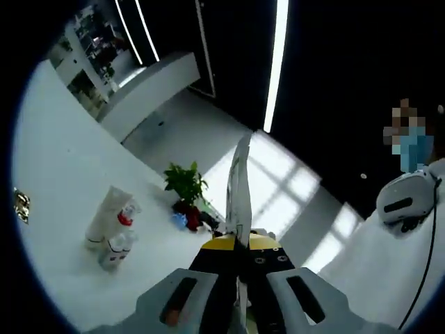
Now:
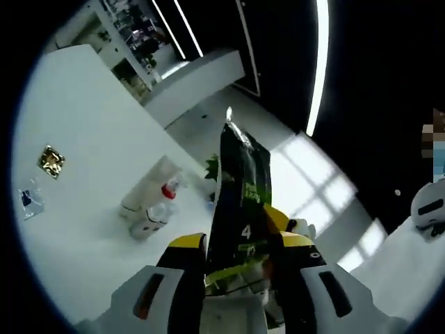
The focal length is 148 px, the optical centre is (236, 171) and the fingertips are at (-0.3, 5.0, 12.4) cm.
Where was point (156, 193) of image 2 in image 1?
[114, 222]
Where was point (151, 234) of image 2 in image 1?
[119, 263]
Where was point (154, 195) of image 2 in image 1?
[112, 225]
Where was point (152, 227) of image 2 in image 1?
[118, 256]
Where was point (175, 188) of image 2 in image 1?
[130, 215]
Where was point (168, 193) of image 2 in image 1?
[125, 221]
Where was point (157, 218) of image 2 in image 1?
[119, 247]
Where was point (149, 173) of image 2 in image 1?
[103, 204]
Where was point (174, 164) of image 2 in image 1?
[125, 192]
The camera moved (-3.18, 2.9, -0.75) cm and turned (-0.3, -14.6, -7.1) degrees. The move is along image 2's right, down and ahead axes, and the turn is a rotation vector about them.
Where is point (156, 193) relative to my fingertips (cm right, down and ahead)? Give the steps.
Match in image 1: (114, 222)
Lens distortion: too large to triangulate
Depth ≈ 27.6 cm
Right of the camera ≈ -16.9 cm
Down from the camera ≈ 4.5 cm
From the fingertips = (right, down, depth) − fingertips = (-16.9, 4.5, 27.6) − (-0.3, 5.0, 12.4) = (-16.6, -0.5, 15.2) cm
Between the fingers? no
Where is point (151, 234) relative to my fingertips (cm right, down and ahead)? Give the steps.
Match in image 1: (119, 263)
Lens distortion: too large to triangulate
Depth ≈ 27.7 cm
Right of the camera ≈ -19.9 cm
Down from the camera ≈ 14.7 cm
From the fingertips = (right, down, depth) − fingertips = (-19.9, 14.7, 27.7) − (-0.3, 5.0, 12.4) = (-19.6, 9.7, 15.3) cm
Between the fingers? no
